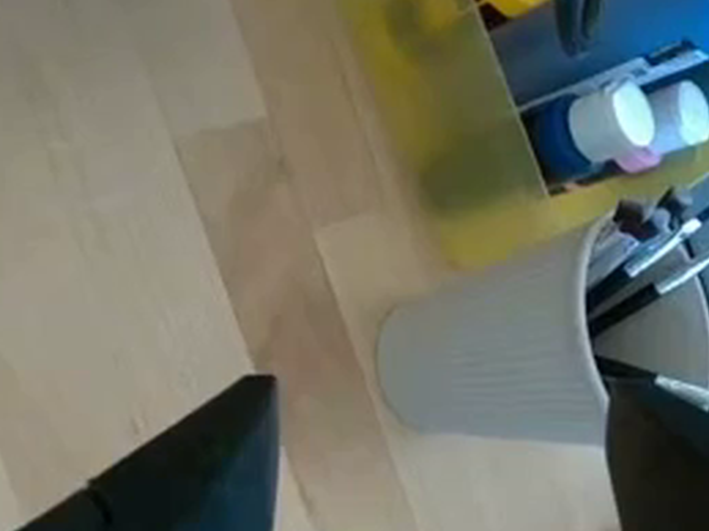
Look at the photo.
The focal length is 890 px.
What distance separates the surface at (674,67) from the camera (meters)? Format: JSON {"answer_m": 0.347}
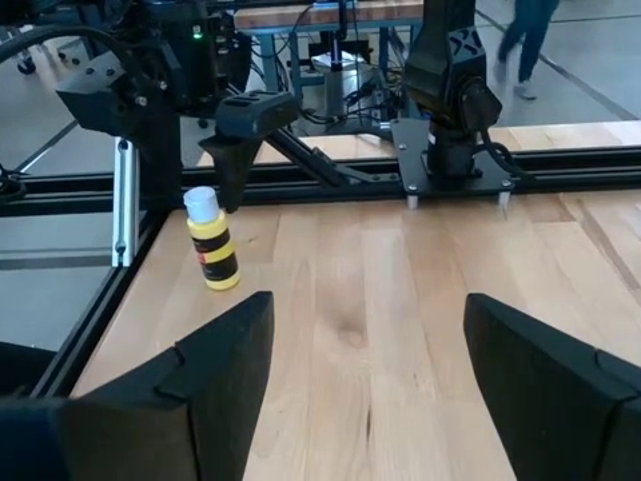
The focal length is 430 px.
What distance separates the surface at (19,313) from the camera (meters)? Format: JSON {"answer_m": 1.633}
